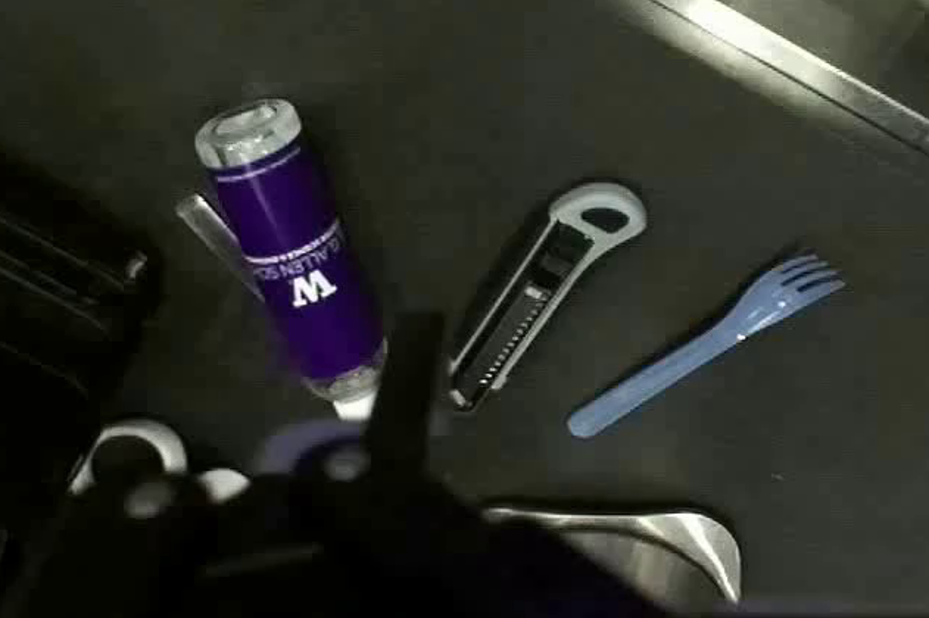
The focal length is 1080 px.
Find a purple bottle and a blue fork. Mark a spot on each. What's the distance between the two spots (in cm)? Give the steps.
Purple bottle: at (270, 178), depth ≈ 51.8 cm
Blue fork: at (800, 281), depth ≈ 58.6 cm
Difference across the image ≈ 27.5 cm
Depth difference = 58.6 - 51.8 = 6.8 cm
Distance = √(difference across the image² + depth difference²) = √(27.5² + 6.8²) = 28.3 cm
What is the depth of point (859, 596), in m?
0.710
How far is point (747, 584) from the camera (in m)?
0.712
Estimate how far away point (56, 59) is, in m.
0.564
